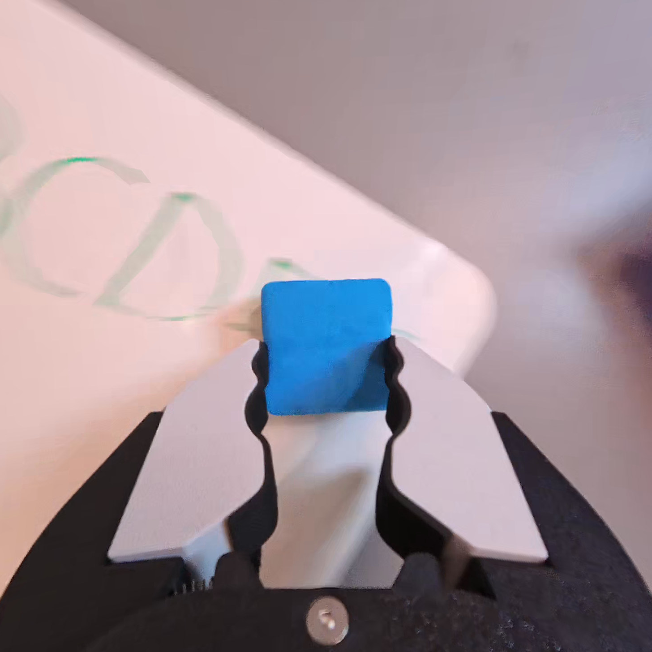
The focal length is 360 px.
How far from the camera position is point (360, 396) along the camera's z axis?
0.13m

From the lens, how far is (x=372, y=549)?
146mm

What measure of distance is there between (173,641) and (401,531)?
0.04 m

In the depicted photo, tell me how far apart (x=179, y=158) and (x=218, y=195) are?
0.02m

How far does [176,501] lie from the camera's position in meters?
0.07

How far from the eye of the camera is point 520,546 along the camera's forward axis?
0.06 m

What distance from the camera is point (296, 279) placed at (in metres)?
0.16

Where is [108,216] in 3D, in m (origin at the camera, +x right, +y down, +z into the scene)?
(-0.091, -0.043, 0.158)

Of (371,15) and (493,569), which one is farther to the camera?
(371,15)

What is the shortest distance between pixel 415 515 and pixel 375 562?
107 mm

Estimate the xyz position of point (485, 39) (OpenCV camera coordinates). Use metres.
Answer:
(0.069, -0.121, 0.173)

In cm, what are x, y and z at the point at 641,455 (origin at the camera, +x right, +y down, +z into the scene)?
(14.1, 5.9, 15.4)

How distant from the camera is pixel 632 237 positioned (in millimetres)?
165

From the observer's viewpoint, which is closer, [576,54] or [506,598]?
[506,598]

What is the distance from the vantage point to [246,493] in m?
0.07

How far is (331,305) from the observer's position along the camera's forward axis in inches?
5.29

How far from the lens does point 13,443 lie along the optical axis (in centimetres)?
14.7

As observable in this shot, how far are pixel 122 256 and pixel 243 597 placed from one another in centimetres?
14.8

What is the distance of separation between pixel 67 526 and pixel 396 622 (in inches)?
2.34

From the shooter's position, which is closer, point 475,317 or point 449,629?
point 449,629

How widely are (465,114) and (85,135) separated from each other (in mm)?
161
